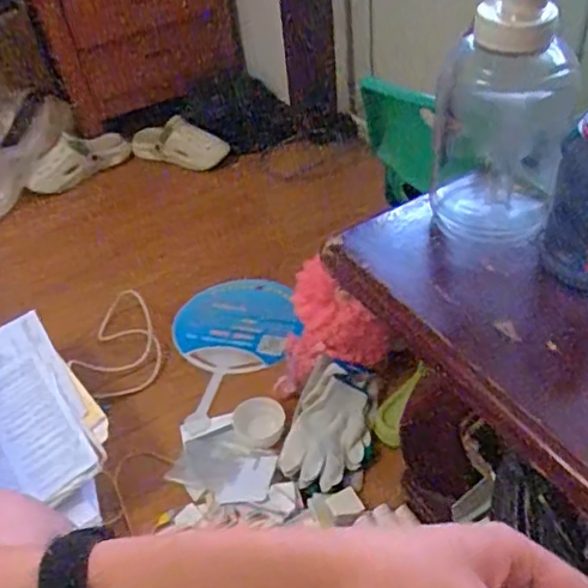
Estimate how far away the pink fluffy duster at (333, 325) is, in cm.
115.3
